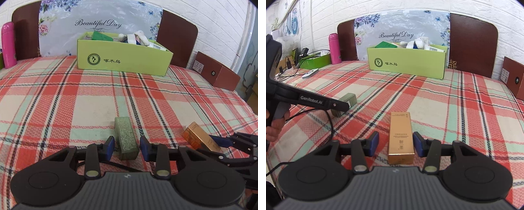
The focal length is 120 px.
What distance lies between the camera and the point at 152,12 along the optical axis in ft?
1.13

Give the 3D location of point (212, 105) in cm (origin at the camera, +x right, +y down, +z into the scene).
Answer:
(27.8, -1.1, 32.3)

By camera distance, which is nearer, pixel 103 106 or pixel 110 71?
pixel 103 106

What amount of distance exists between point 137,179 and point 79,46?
314 mm

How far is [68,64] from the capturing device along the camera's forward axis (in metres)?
0.32

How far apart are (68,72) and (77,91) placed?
0.09 metres

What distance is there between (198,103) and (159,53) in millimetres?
184

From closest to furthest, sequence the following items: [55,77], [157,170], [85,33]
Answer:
1. [157,170]
2. [55,77]
3. [85,33]

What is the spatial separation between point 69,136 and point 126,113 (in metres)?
0.11

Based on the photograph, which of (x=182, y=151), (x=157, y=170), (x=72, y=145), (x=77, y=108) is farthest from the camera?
(x=77, y=108)

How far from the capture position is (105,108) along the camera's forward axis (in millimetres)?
215

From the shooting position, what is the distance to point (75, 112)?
0.642ft

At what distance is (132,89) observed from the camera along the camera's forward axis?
0.916 feet

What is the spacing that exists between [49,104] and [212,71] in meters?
0.61

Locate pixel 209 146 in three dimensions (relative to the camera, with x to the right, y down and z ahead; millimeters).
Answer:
(135, 61, 158)

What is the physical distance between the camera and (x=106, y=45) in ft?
0.90

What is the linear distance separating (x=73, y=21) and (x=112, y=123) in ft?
1.31

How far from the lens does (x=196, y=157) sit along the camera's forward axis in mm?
76

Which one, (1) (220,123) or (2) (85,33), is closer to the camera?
(1) (220,123)

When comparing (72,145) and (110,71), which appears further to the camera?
(110,71)

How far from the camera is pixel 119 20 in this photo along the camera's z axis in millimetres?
352

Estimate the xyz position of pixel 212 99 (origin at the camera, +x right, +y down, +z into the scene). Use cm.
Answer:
(31.0, -3.8, 35.7)

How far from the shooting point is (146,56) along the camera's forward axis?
315 millimetres
